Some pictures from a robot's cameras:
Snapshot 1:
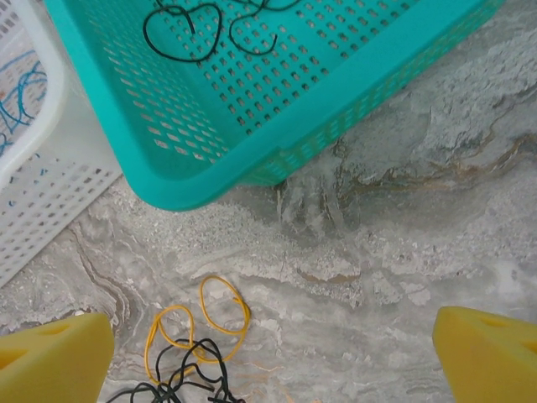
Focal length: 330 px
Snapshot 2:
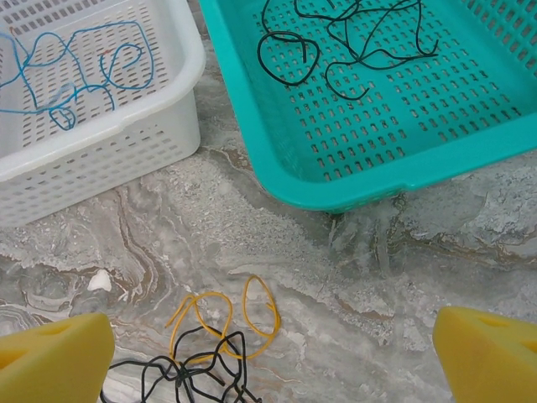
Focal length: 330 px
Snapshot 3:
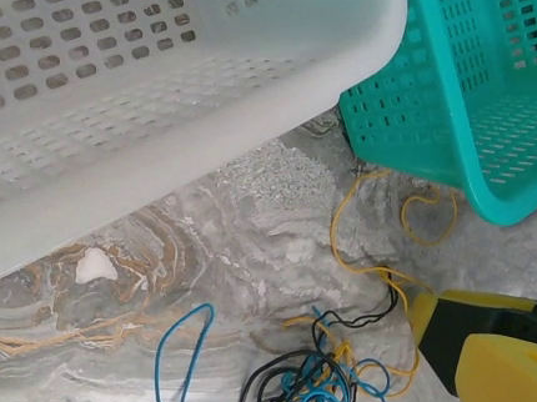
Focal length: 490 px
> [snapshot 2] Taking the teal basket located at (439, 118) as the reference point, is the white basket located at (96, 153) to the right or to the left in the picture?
left
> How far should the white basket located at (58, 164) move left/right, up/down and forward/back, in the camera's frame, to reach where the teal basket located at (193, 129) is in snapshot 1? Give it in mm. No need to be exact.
right by 91 / up by 22 / back by 3
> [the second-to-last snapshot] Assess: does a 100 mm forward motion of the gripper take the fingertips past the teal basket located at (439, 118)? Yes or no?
no
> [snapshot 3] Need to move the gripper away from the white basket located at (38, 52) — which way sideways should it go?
right
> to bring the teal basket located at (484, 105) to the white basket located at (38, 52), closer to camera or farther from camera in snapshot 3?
closer
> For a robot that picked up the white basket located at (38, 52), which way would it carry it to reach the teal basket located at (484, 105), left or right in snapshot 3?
right
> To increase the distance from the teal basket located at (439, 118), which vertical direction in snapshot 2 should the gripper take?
down
